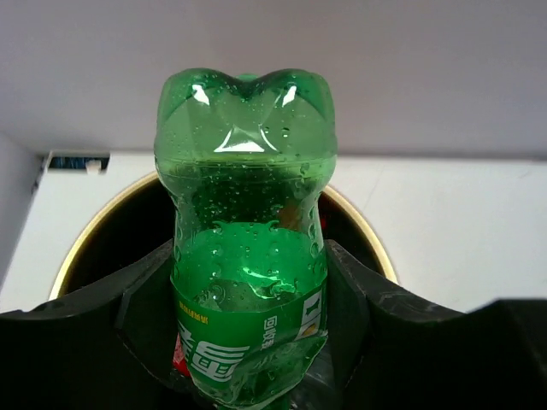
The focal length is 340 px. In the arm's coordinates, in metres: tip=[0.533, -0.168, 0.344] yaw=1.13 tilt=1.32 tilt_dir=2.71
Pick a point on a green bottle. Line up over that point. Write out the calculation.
Green bottle: pixel (245, 144)
Spot straight below the gripper: (254, 245)
Gap right in the image ≈ 0.002 m
Gap up in the image ≈ 0.009 m
Image right, in the arm's axes = (cos(yaw), sin(yaw)) = (cos(1.13), sin(1.13)) = (0.427, 0.904)
Image up, in the arm's axes = (-sin(yaw), cos(yaw)) = (-0.904, 0.427)
Move = gap right · image right + gap up · image up = 0.002 · (0.427, 0.904) + 0.009 · (-0.904, 0.427) = (-0.007, 0.006) m
Goal = tip + move = (0.533, -0.168) + (-0.007, 0.006) = (0.526, -0.162) m
Distance to move = √((-0.007)² + 0.006²) = 0.009 m
Lined up before the move (within 0.02 m)? 0.009 < 0.02, so yes
